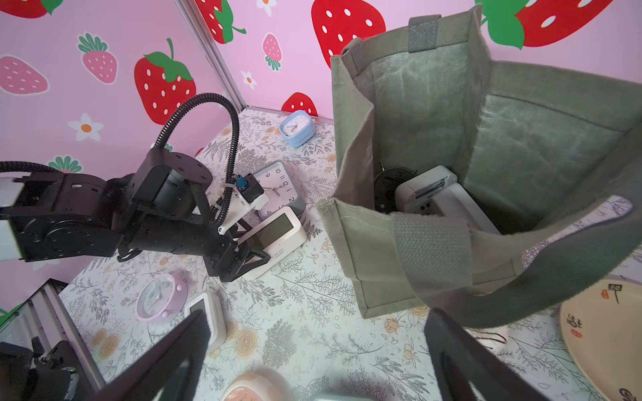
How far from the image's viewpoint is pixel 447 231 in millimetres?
127

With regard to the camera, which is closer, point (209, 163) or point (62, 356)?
point (62, 356)

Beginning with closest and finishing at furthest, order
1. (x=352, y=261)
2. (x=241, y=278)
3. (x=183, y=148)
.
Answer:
(x=352, y=261)
(x=241, y=278)
(x=183, y=148)

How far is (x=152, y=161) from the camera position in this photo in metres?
0.243

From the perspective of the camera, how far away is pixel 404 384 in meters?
0.299

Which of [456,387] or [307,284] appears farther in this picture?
[307,284]

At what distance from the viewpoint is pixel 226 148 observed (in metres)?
0.720

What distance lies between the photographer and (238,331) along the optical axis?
0.391m

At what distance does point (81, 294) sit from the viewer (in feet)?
1.720

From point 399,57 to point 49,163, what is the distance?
2.535 ft

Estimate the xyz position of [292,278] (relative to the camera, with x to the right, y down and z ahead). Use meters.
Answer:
(-0.047, 0.143, 0.422)

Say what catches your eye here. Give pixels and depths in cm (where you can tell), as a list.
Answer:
- white digital alarm clock (278,229): 43.1 cm
- handle strap (556,277)

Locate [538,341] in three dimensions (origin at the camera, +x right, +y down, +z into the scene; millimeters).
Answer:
(287, 175, 292)

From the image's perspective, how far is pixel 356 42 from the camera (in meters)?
0.293

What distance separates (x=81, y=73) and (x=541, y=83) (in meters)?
0.827

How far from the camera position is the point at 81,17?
0.500 meters

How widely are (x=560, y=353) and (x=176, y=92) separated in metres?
0.980

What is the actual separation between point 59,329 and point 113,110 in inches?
19.22
